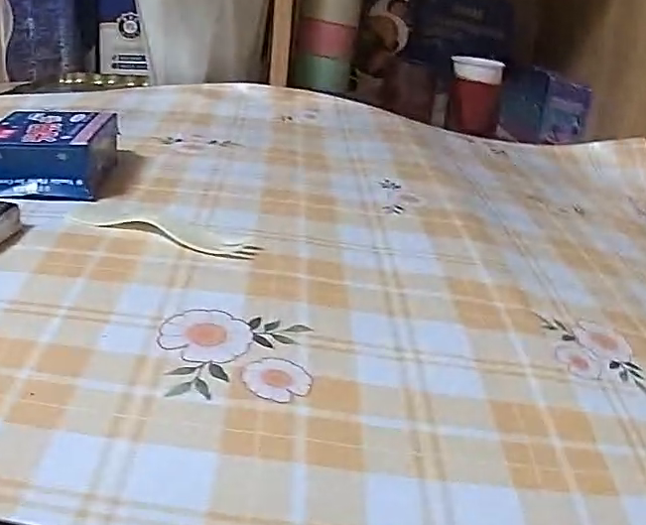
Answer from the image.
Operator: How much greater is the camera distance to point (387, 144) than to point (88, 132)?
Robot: The gap is 0.206 m.
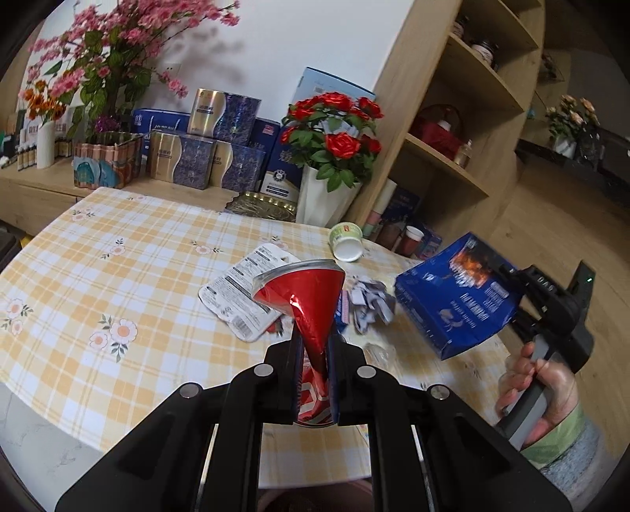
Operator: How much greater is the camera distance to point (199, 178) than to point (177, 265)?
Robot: The gap is 0.333 m.
